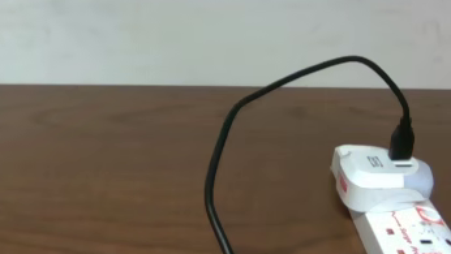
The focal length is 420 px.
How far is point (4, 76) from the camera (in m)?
0.626
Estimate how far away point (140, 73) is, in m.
0.619
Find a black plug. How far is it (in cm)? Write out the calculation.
Pixel: (402, 145)
Edge pixels: (401, 117), (401, 159)
Span in the image = 159 - 117 = 42 px
Physical span ≈ 3.4 cm
Depth = focal length · physical span / span in the image = 420 · 3.4 / 42 = 34.0 cm
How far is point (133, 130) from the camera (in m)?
0.503
